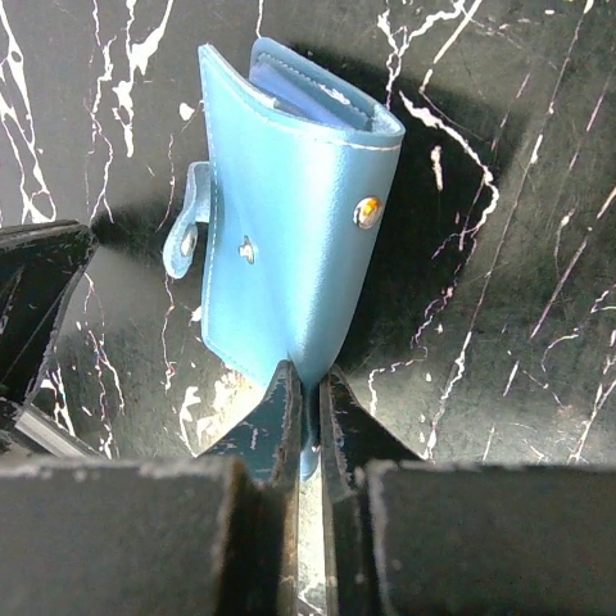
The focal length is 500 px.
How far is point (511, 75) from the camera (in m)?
0.117
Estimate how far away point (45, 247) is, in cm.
19.2
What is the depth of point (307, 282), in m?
0.109
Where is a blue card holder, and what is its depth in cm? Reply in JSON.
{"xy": [289, 218], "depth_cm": 10.5}
